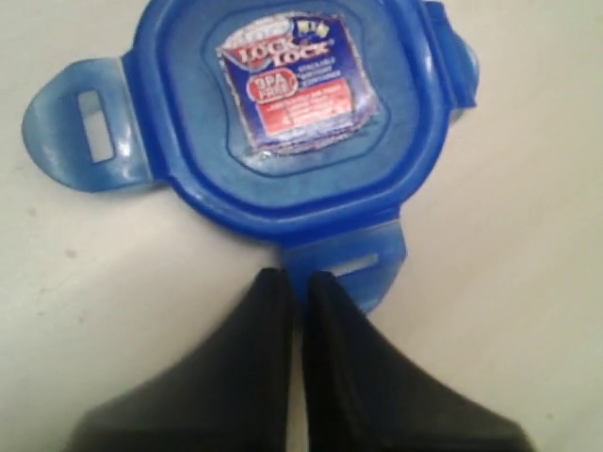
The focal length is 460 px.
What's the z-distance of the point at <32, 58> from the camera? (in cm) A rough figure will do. 12
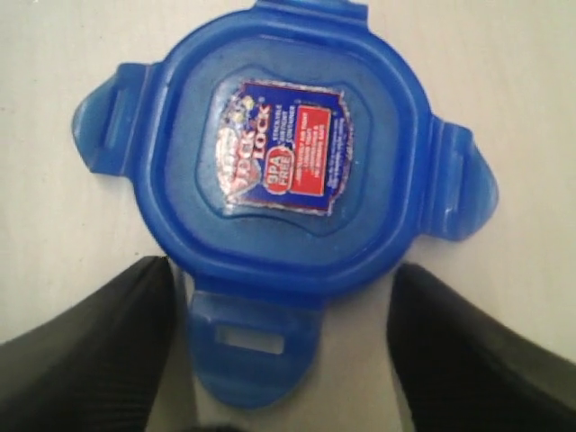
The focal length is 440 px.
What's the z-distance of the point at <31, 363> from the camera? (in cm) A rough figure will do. 7
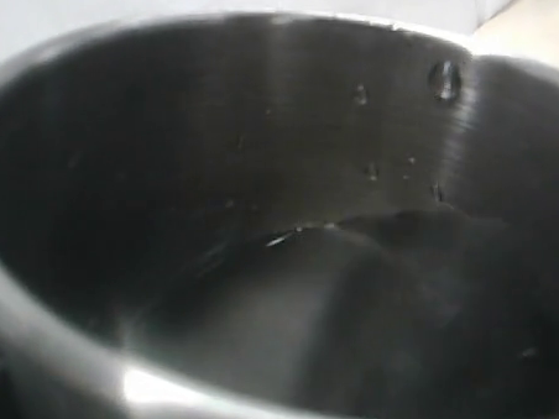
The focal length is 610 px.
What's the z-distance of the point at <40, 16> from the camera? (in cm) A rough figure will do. 36
